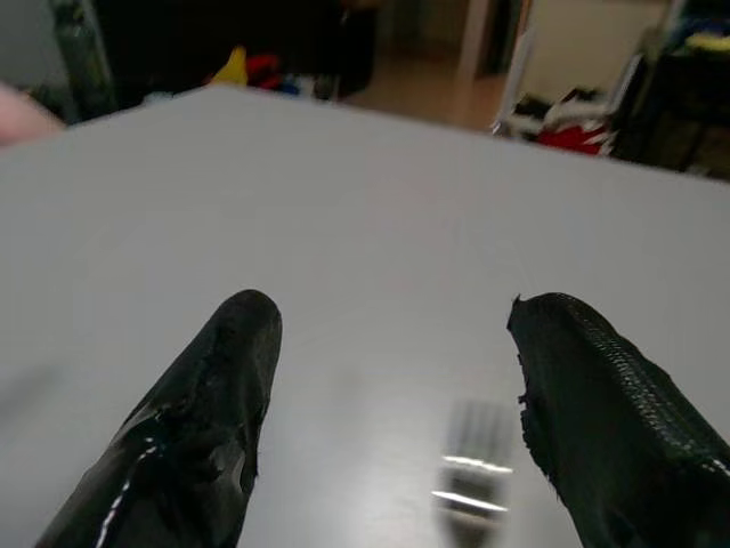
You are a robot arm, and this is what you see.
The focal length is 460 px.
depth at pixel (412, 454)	21.8 cm
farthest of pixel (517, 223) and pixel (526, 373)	Pixel (517, 223)
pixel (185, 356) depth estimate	7.1 cm
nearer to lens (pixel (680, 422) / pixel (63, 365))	Pixel (680, 422)
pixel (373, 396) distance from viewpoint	24.6 cm
